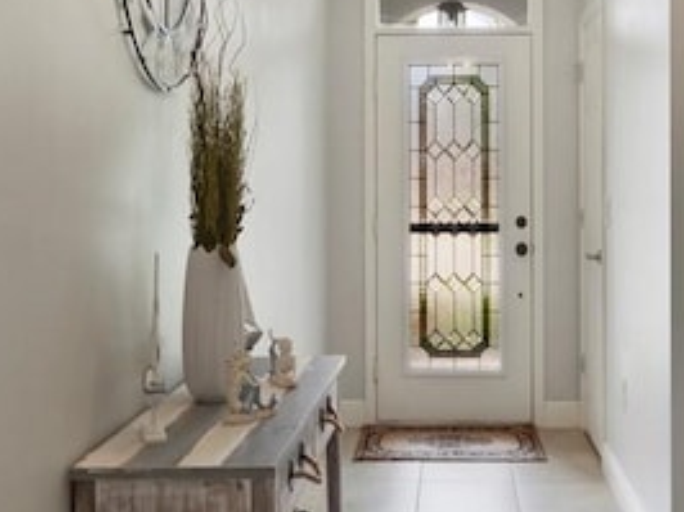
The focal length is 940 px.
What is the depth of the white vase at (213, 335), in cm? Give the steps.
Opposite edges: (216, 251), (209, 403)
Real span ≈ 33.0 cm
Apparent span = √((216 - 209)² + (403 - 251)²) = 152 px
Distance = focal length · real span / apparent span = 940 · 33.0 / 152 = 204.1 cm
